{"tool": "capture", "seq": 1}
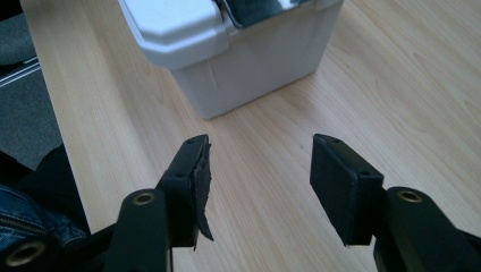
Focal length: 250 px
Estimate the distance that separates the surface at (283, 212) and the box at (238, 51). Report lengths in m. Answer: 0.155m
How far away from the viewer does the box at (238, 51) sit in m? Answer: 0.195m
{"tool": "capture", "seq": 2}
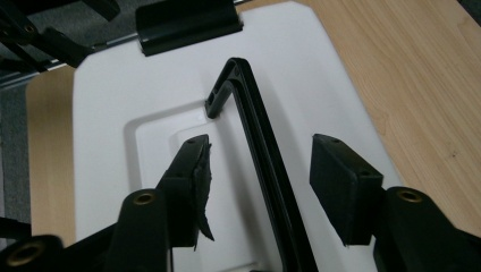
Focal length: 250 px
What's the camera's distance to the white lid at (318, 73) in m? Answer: 0.154m
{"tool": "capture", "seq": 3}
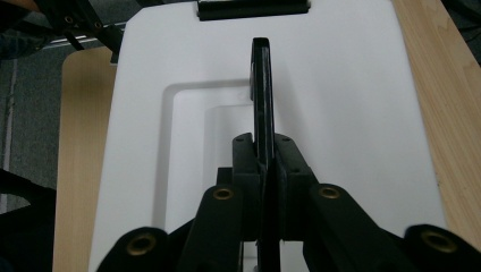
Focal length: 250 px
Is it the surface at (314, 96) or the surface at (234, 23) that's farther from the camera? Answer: The surface at (234, 23)
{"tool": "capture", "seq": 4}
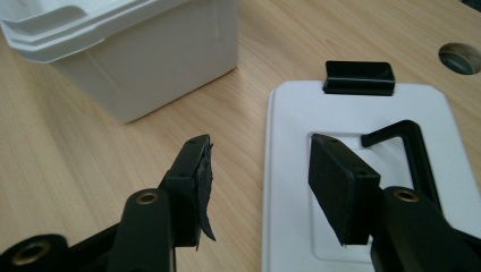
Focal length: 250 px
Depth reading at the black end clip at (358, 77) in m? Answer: 0.241m
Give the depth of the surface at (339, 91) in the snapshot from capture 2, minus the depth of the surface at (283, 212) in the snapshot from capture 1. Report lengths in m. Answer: -0.092m
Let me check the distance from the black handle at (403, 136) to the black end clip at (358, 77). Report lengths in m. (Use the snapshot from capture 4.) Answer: 0.076m
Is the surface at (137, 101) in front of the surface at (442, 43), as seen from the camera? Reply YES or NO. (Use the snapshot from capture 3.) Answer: YES
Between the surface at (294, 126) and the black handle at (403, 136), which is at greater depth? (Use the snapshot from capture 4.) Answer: The surface at (294, 126)
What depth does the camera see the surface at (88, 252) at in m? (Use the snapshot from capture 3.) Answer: 0.288m
